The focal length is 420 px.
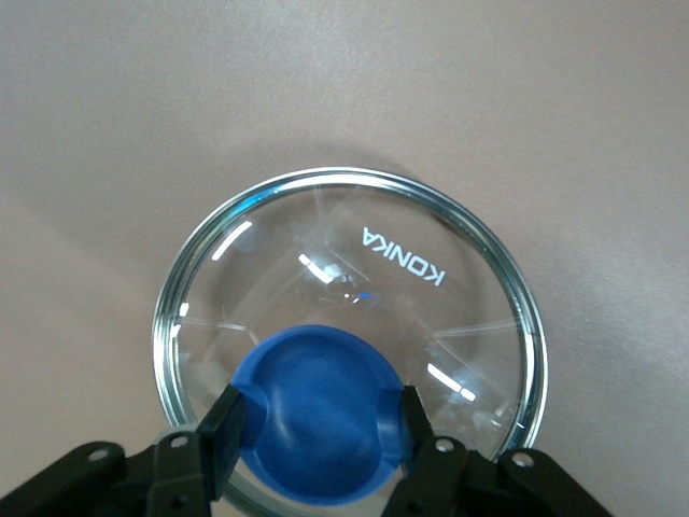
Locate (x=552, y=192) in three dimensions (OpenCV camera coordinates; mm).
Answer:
(94, -32, 190)

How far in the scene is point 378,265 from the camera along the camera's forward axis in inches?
7.40

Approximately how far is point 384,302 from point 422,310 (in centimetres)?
1.8

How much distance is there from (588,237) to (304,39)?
160 millimetres

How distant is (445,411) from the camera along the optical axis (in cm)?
20.1

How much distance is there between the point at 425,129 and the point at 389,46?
0.131 feet

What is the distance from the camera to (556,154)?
186 millimetres

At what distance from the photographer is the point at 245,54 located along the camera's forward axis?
195mm

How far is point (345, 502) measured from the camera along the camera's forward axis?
0.13 metres

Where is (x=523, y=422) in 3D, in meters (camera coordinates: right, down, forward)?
(0.073, 0.066, 0.173)

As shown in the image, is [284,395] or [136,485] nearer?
[136,485]

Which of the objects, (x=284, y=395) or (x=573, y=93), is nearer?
(x=284, y=395)

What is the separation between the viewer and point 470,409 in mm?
199

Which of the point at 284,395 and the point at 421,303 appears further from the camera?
the point at 421,303

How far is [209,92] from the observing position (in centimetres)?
20.1

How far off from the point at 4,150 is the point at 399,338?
0.23m

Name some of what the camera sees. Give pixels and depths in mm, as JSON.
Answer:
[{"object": "lid", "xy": [355, 259], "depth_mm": 188}]

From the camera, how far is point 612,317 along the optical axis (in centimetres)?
19.8
